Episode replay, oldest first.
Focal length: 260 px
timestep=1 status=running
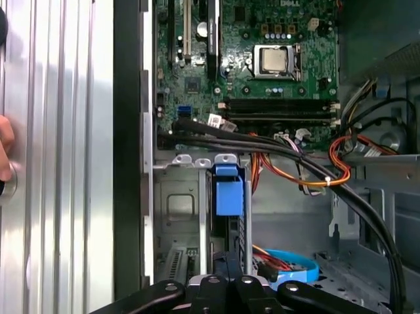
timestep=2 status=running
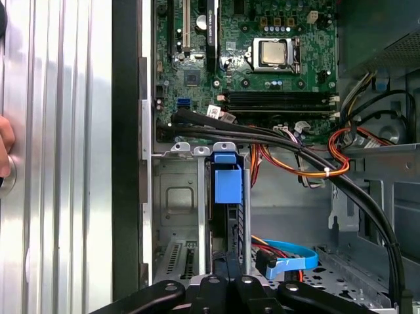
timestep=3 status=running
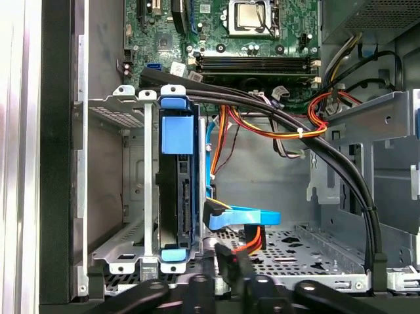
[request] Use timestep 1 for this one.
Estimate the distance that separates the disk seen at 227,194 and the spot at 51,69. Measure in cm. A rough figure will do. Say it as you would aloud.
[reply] Thirty-two centimetres
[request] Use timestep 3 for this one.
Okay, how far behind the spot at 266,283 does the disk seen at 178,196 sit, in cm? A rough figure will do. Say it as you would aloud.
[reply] Eight centimetres
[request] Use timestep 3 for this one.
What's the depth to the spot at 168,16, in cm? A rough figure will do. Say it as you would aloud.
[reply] Thirty-two centimetres
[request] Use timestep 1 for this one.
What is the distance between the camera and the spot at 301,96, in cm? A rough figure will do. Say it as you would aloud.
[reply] Thirty-five centimetres
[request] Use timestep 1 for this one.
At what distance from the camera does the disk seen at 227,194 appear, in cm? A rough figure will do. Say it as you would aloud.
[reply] Twenty centimetres
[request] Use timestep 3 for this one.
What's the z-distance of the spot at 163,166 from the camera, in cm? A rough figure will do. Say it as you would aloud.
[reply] Eighteen centimetres
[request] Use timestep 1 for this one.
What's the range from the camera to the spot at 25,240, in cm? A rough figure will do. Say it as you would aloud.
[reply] Thirty-five centimetres
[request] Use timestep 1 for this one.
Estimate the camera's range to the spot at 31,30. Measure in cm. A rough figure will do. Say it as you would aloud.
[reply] Thirty-six centimetres
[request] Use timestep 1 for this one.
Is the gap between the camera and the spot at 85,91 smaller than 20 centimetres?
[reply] No
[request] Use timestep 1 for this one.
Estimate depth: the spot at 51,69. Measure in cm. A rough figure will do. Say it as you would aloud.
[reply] Thirty-six centimetres
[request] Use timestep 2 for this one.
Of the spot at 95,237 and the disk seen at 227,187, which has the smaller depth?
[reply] The disk seen at 227,187
